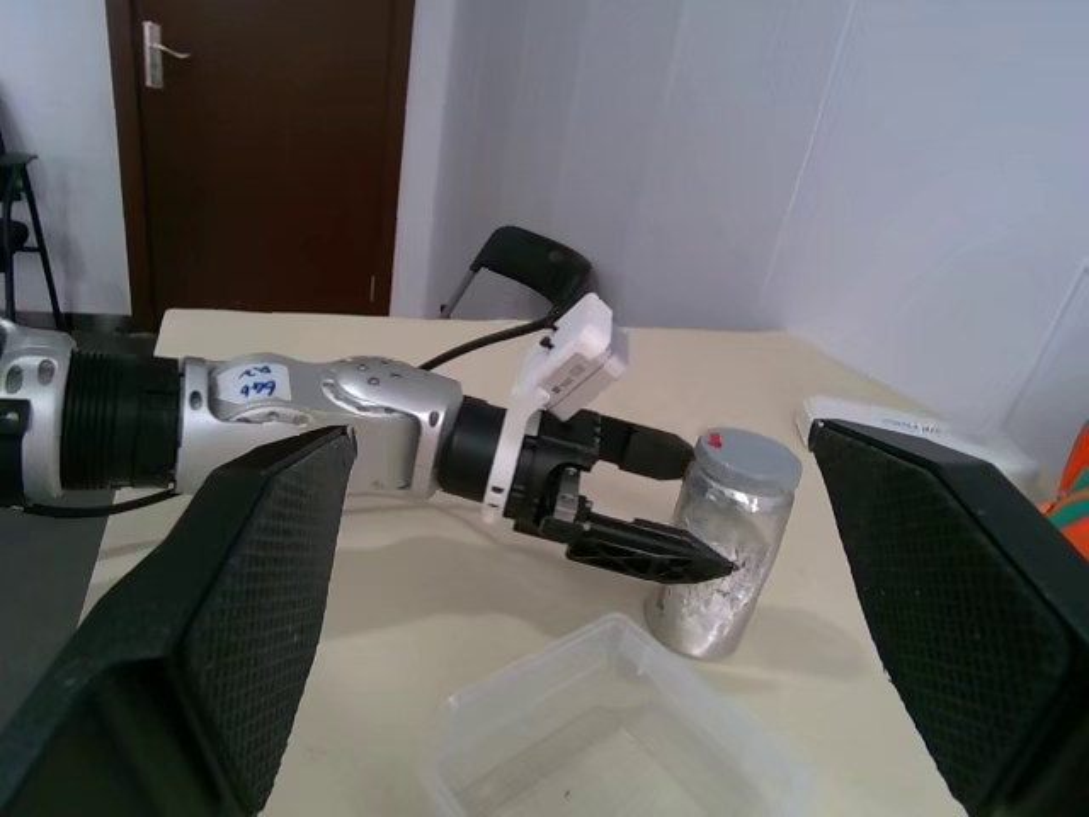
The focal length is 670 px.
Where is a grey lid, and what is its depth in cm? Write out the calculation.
Position in the image: (746, 460)
Edge pixels: (697, 447), (800, 476)
Apparent span = sqrt((800 - 697)^2 + (476 - 447)^2) = 107 px
Real span ≈ 4.9 cm
Distance = focal length * real span / apparent span = 670 * 4.9 / 107 = 30.7 cm
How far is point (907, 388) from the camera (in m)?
0.828
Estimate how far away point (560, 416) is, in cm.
30.6
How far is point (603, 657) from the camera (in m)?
0.315
